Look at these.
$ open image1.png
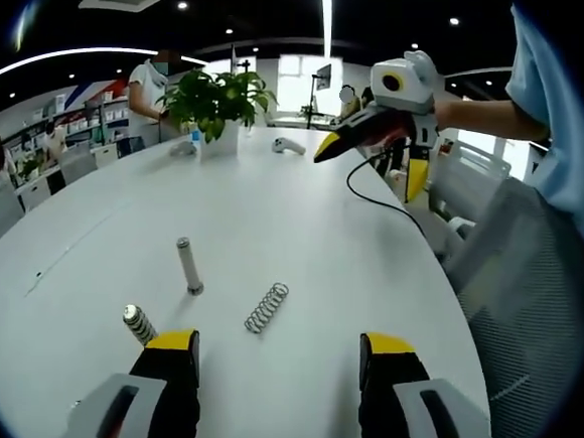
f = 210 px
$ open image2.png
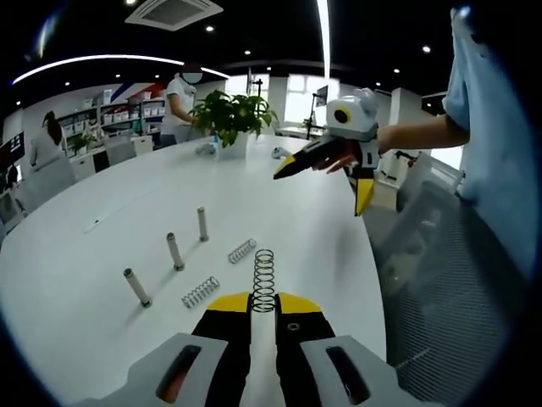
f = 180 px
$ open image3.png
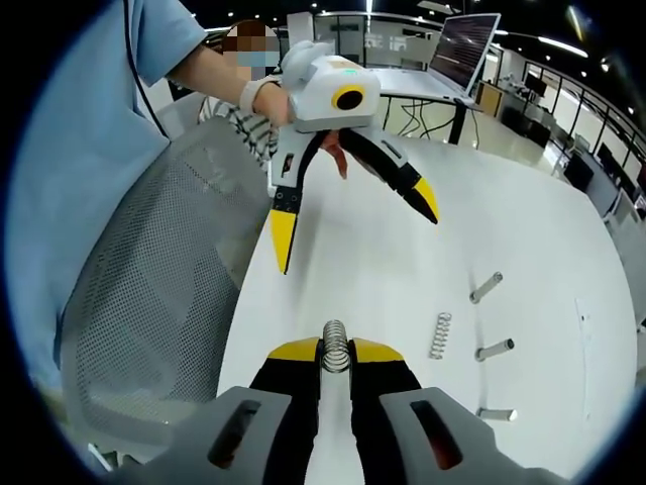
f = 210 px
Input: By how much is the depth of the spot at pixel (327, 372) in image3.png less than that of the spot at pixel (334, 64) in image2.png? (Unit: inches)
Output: 121.7 in
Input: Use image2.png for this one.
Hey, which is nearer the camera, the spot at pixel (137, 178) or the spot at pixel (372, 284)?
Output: the spot at pixel (372, 284)
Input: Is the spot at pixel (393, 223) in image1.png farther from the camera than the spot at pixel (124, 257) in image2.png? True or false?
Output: true
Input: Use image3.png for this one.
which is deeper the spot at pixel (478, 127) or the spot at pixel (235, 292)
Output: the spot at pixel (478, 127)
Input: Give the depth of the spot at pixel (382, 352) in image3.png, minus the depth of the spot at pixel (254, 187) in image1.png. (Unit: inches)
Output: -13.1 in
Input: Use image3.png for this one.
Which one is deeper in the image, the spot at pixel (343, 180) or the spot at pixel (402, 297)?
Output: the spot at pixel (343, 180)
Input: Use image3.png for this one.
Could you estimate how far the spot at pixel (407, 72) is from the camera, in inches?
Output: approx. 18.5 in
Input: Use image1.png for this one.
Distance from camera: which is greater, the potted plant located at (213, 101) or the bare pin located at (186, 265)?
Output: the potted plant
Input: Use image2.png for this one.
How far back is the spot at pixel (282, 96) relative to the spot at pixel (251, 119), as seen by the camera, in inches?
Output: approx. 163.4 in
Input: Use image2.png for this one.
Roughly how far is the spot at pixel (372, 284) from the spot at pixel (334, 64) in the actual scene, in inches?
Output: approx. 207.5 in
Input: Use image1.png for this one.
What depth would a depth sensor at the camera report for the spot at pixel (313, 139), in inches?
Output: approx. 45.8 in
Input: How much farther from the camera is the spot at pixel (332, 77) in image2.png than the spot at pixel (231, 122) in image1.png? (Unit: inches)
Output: 134.2 in
